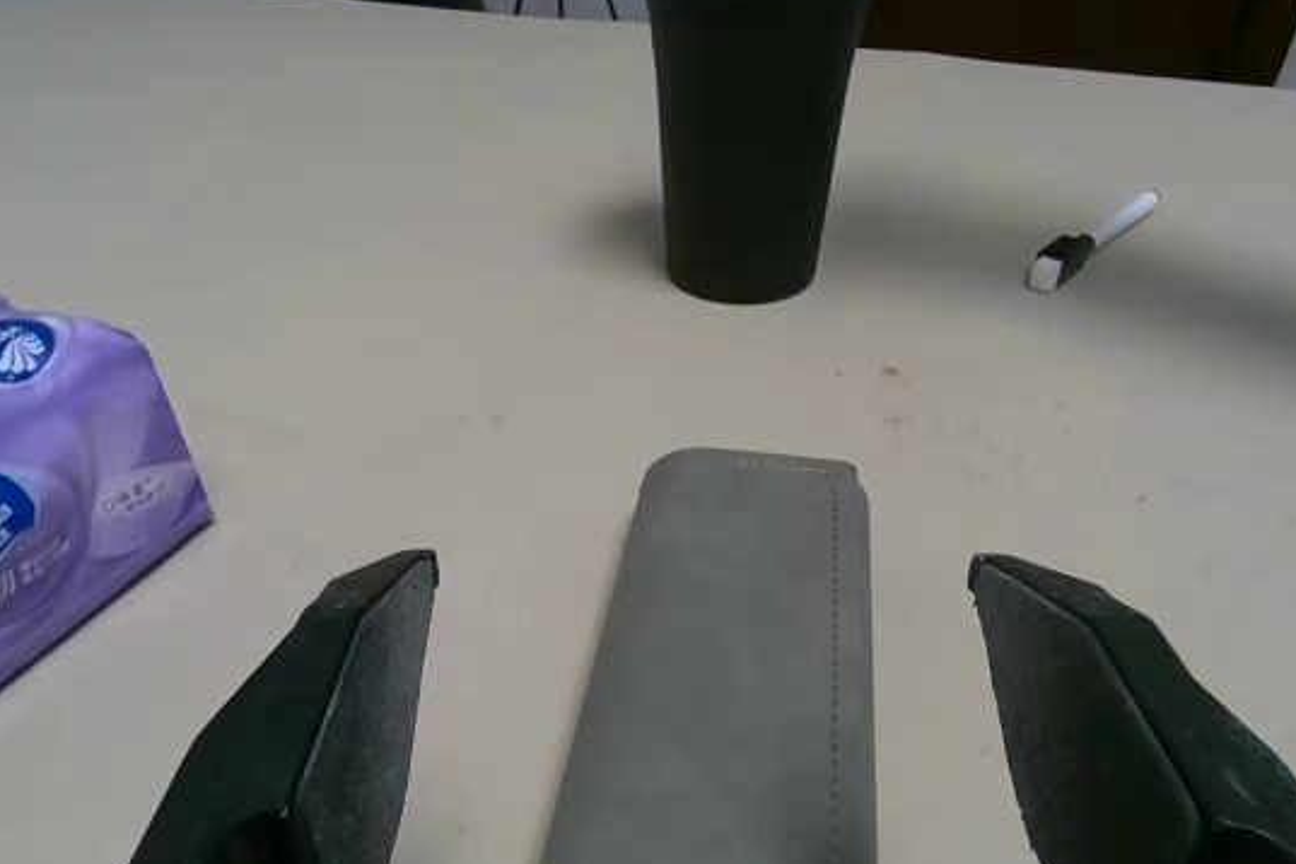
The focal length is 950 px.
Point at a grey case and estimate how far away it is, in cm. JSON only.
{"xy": [713, 829], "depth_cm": 16.3}
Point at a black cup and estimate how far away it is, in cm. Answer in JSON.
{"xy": [754, 15], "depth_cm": 29.2}
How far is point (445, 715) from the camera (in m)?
0.215
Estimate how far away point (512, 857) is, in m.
0.186
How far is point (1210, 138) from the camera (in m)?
0.491
